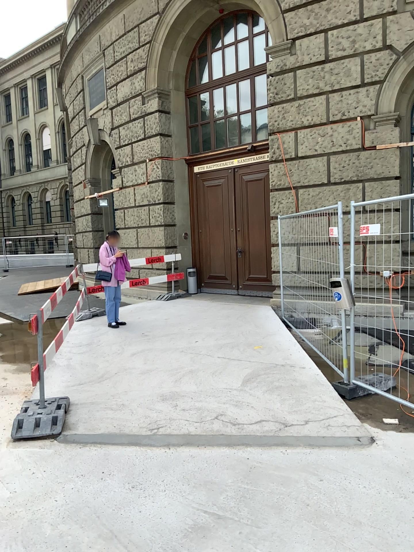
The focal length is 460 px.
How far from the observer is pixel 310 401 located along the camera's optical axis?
171 inches

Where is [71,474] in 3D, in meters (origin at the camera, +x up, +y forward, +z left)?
(-1.37, 3.15, 0.94)

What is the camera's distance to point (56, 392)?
4699mm

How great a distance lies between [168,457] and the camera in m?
3.39

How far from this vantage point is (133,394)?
4.61 metres

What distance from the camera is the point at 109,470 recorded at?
3.20 meters

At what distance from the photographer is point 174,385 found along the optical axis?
15.9 feet

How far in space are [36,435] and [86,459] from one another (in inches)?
23.6

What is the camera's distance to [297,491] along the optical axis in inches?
113

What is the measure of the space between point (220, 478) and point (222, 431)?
741 millimetres

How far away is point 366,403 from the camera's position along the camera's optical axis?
4.43m

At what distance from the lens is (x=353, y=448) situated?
3455 millimetres

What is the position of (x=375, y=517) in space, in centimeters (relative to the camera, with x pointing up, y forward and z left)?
(-137, 258, -94)

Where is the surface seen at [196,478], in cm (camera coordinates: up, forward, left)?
(-135, 304, 8)

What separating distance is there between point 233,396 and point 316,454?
1286 millimetres
